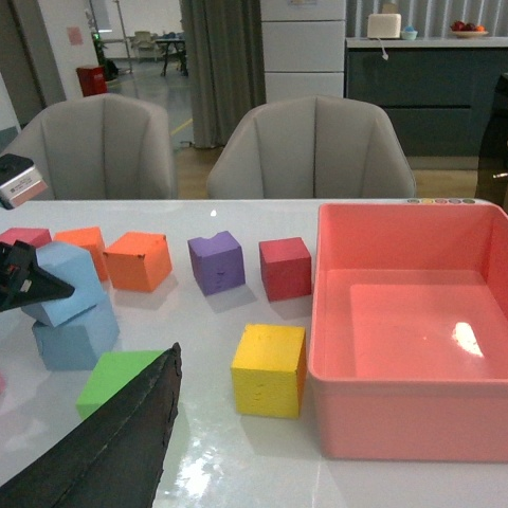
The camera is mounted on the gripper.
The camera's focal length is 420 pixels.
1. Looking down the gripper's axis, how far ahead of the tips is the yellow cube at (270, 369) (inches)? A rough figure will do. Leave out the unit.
8
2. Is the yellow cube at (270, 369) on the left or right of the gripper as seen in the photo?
left
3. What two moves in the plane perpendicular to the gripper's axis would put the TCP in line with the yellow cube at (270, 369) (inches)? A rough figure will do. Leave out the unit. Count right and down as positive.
(-2, 8)
